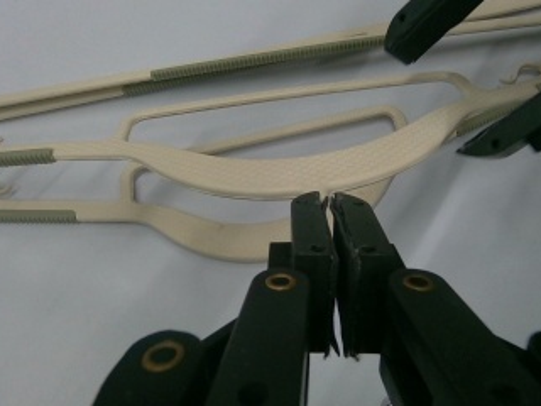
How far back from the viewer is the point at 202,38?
0.236m

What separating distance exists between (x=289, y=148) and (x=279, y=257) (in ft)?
0.388

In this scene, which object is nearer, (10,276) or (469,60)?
(10,276)

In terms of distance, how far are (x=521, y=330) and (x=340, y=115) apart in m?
0.134

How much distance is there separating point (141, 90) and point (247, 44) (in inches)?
2.79

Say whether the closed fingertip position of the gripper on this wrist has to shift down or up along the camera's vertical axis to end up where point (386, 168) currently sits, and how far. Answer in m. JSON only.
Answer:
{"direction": "up", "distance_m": 0.018}

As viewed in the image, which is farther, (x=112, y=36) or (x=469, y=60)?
(x=112, y=36)

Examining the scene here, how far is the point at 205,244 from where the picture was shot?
0.175 meters

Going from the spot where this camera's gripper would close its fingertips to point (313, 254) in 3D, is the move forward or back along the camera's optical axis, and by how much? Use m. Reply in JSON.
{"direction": "back", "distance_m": 0.036}

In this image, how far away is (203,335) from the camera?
164 mm

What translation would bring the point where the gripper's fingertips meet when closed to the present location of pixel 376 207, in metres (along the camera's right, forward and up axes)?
(0.037, 0.066, 0.005)

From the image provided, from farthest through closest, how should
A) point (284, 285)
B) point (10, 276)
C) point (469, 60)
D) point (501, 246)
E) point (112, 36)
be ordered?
point (112, 36)
point (469, 60)
point (10, 276)
point (501, 246)
point (284, 285)

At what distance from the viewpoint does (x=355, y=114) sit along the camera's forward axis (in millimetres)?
200

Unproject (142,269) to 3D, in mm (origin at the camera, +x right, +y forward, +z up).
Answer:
(-61, 180, -32)

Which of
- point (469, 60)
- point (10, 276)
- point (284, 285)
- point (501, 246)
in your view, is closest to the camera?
point (284, 285)

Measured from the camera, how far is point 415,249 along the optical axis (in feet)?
0.554

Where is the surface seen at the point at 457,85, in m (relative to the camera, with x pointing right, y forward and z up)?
(0.106, 0.201, 0.066)

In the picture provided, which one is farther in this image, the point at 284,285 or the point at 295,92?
the point at 295,92

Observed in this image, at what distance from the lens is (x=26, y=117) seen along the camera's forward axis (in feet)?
0.738

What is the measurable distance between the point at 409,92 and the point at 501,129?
9.9 centimetres

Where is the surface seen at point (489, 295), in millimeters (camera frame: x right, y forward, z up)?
(98, 157, -41)

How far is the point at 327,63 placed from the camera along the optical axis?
8.57 inches

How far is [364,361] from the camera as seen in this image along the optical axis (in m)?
0.153

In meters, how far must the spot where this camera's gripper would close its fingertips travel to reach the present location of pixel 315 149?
0.091

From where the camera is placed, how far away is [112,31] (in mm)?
247

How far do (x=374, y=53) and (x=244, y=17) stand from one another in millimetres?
88

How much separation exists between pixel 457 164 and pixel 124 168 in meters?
0.176
